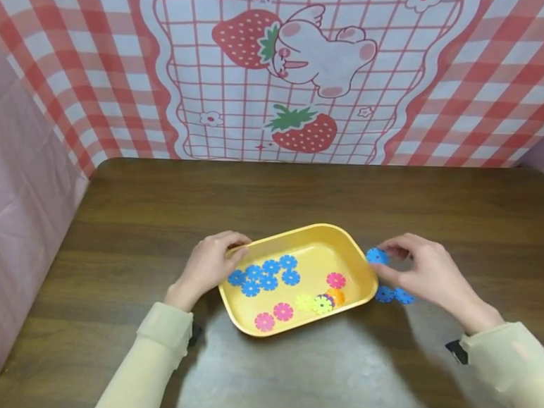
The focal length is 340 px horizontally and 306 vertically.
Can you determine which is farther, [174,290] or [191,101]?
[191,101]

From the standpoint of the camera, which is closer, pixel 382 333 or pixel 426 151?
pixel 382 333

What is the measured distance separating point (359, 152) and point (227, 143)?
28.6 centimetres

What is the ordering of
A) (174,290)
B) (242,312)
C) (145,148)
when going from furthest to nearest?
(145,148) → (242,312) → (174,290)

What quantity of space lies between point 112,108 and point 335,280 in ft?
1.850

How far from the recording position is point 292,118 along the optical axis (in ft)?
2.177

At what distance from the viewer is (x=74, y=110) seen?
63.6cm

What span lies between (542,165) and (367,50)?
20.91 inches

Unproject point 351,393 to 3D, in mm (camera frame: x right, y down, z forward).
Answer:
(111, 302, 518)

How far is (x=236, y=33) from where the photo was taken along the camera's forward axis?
511 mm

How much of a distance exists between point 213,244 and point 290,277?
0.172m

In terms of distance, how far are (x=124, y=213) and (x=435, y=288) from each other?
0.567 meters

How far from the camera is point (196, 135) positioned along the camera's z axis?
721mm

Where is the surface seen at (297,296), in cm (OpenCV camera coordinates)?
(4.2, 17.6, 60.1)

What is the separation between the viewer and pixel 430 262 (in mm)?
477

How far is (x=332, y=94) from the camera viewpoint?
0.612 metres

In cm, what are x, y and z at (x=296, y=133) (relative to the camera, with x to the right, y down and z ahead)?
(4.8, -16.0, 70.9)

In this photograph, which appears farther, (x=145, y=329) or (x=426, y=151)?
(x=426, y=151)

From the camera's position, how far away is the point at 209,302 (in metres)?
0.585

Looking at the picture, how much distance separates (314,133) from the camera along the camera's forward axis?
705 millimetres

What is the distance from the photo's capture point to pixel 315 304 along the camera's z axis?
59.3 centimetres

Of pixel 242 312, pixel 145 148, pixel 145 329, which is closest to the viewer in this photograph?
pixel 145 329

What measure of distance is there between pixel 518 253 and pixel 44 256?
863 millimetres
